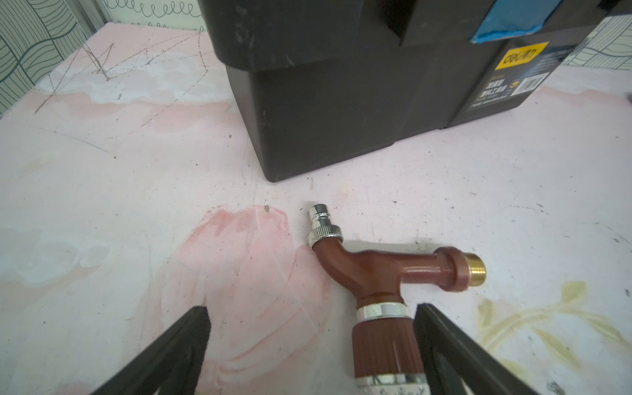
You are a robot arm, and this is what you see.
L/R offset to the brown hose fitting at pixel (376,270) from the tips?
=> right: 3.9 centimetres
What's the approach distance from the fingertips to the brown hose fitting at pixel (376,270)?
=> roughly 3.7 centimetres
